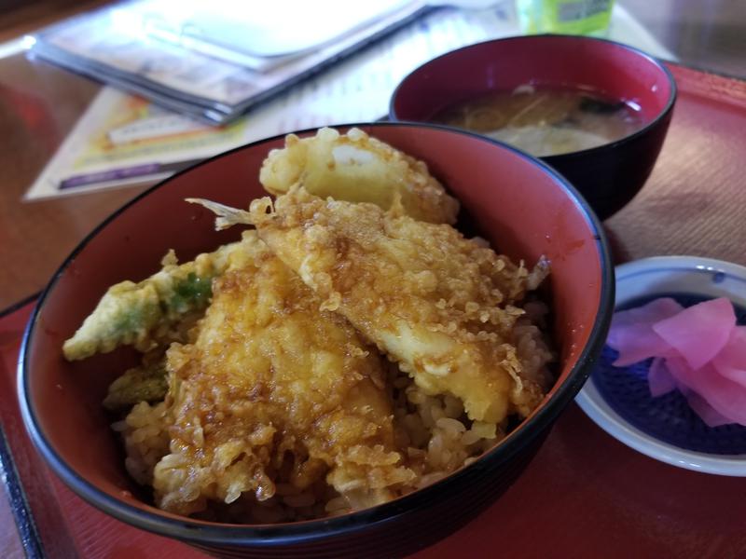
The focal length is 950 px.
- physical length of the miso soup bowl at pixel [559, 72]: 10 cm.
- nearest to cam (the miso soup bowl at pixel [559, 72]|the tempura fish fillet at pixel [409, 294]): The tempura fish fillet.
